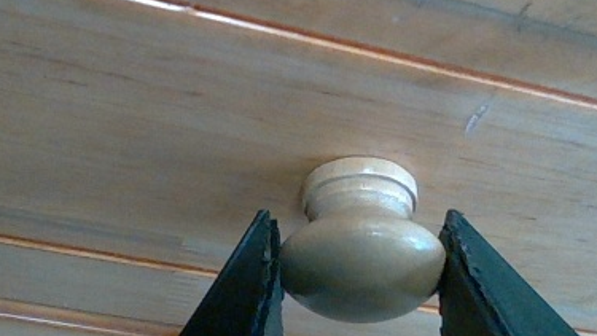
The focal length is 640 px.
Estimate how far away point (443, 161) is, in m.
0.097
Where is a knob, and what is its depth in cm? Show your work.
Position in the image: (362, 253)
Endpoints: (341, 320), (394, 163)
Size in the image = √((394 − 341)² + (320 − 163)²) = 166 px
Physical size ≈ 2.4 cm
Depth = focal length × physical size ÷ size in the image = 640 × 2.4 ÷ 166 = 9.3 cm
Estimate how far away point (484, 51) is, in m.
0.079
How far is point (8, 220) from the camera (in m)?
0.116
